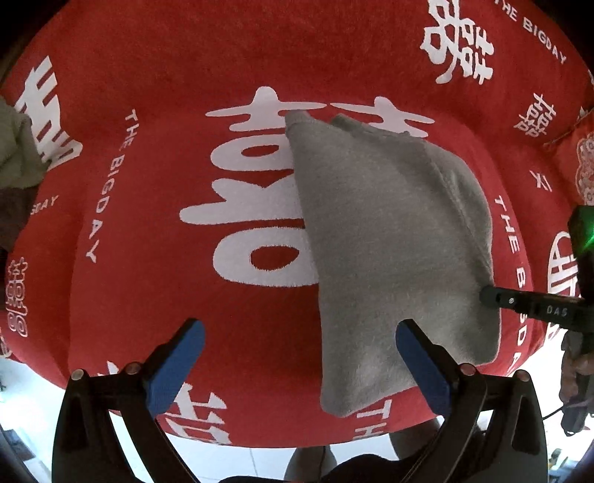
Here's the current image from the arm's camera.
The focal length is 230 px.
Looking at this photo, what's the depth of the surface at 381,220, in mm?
173 mm
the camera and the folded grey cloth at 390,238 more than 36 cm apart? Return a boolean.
false
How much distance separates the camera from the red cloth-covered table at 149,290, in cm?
20.9 cm
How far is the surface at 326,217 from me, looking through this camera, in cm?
17.6 cm
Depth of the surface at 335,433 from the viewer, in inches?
7.4 in
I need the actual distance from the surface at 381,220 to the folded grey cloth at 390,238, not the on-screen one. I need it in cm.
1.6 cm
